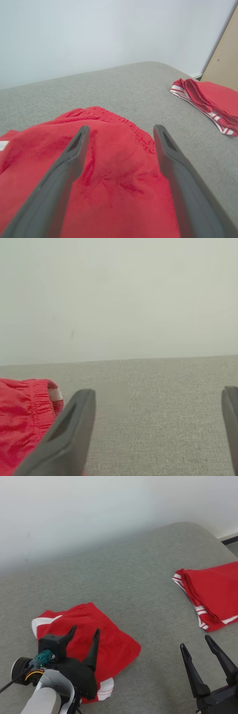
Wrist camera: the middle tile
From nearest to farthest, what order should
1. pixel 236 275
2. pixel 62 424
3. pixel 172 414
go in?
pixel 62 424
pixel 172 414
pixel 236 275

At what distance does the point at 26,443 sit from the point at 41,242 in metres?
0.483

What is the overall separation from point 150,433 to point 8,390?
0.142 metres

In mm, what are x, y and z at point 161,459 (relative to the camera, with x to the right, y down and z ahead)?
(40, 96, 289)

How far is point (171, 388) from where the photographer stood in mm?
410

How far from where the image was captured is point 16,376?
491 mm

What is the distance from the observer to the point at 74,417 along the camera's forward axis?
0.314 feet

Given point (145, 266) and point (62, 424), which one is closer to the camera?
point (62, 424)

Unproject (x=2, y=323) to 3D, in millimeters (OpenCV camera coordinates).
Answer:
(-231, -66, 695)

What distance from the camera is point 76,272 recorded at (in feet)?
2.127

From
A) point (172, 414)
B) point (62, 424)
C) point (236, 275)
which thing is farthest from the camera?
point (236, 275)

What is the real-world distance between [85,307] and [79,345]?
82 mm

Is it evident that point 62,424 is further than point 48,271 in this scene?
No

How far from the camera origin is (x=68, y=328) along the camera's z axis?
68.8cm

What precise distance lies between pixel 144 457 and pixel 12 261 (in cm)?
50.0

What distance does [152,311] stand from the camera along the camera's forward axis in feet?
2.163

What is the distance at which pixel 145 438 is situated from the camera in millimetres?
317

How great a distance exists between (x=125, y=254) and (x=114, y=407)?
0.357m

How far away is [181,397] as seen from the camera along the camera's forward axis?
1.259 ft

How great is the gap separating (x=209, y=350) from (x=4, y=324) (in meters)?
0.426

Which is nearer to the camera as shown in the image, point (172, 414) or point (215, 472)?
point (215, 472)

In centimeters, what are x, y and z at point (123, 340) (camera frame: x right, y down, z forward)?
(1.1, -3.5, 68.6)

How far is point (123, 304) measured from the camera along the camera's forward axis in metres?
0.661
